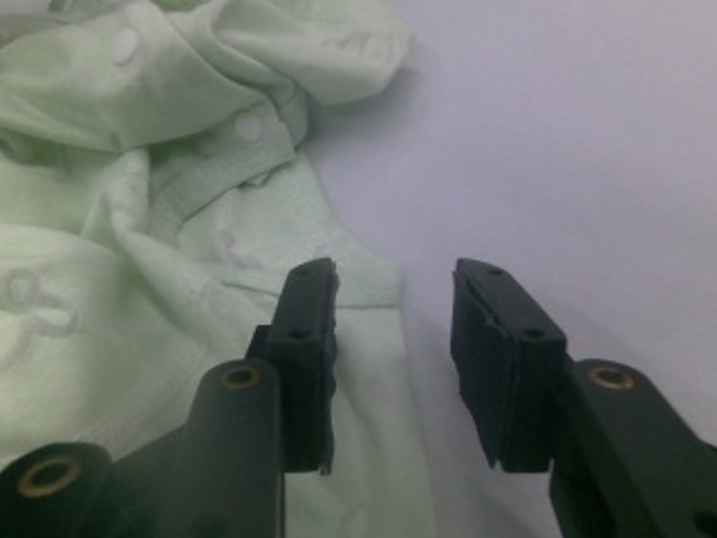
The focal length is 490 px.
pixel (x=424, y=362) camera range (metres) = 0.12
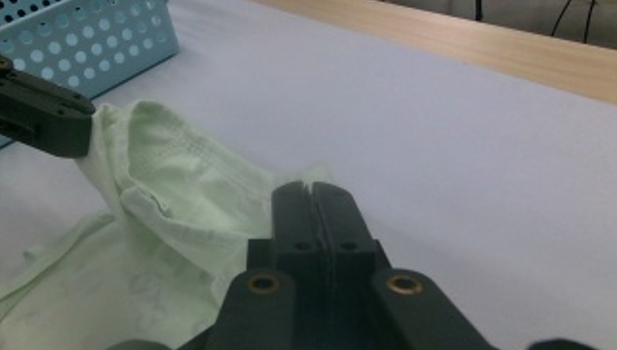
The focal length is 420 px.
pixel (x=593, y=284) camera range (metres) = 0.19
